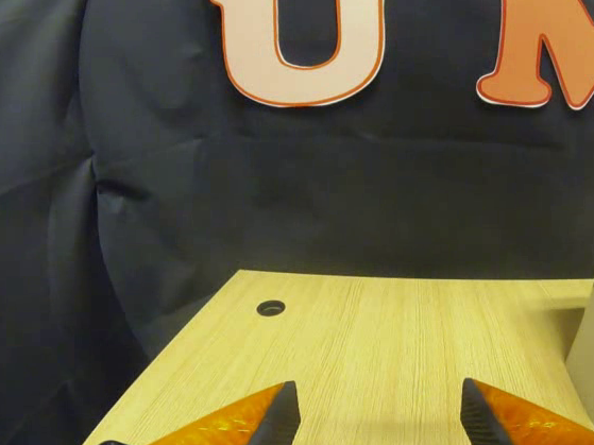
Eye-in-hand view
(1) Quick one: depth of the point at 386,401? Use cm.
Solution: 39.5 centimeters
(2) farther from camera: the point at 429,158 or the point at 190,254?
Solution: the point at 190,254
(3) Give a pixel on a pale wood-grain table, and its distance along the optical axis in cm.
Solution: 380,342, 52.4 centimeters
